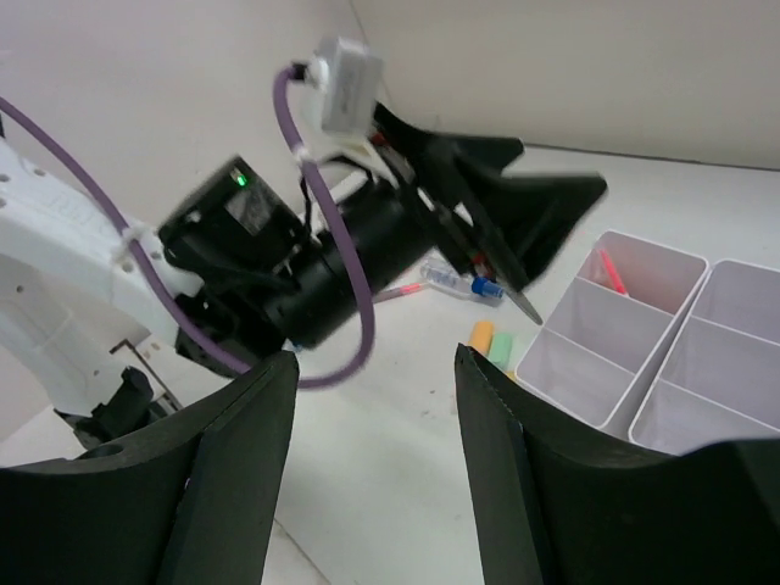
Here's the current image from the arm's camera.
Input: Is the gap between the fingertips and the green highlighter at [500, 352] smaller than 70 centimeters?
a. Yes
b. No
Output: a
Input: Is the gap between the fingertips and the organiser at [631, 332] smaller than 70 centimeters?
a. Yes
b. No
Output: a
